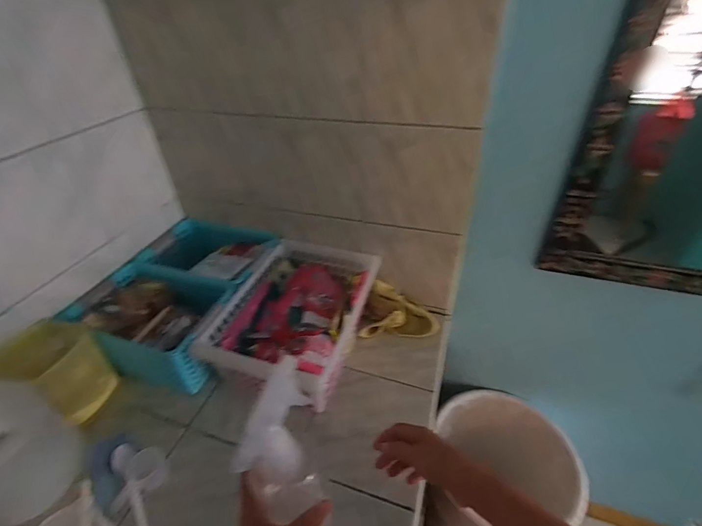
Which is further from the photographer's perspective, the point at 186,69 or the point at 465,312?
the point at 465,312

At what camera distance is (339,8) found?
49.7cm

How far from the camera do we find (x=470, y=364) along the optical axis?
1.717 metres

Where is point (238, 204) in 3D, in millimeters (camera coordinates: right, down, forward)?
(-262, -136, 811)

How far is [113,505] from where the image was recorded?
48.9 cm

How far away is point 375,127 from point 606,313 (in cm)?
138.7

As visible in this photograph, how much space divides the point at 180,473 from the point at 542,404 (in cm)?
155.7

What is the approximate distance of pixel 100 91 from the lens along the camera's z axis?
0.659 m

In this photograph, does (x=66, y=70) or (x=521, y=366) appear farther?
(x=521, y=366)

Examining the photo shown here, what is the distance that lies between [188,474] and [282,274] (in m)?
0.394

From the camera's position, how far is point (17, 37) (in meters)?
0.534

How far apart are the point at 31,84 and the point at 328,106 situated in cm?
48.3

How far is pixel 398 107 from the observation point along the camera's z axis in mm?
568

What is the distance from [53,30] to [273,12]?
37.0 centimetres

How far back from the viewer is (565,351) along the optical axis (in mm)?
1527

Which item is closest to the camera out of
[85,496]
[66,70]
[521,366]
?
[85,496]

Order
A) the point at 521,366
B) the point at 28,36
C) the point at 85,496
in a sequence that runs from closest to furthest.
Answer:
the point at 85,496, the point at 28,36, the point at 521,366

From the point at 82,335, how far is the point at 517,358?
1.637 m

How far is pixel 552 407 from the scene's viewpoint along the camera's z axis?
155.2 cm

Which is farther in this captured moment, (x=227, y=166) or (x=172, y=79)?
(x=227, y=166)

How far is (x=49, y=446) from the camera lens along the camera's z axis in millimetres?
504

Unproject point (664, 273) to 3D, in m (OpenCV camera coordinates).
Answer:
(0.523, 0.018, 0.583)

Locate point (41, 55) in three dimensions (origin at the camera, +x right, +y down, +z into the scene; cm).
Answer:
(-50.2, -33.7, 56.7)
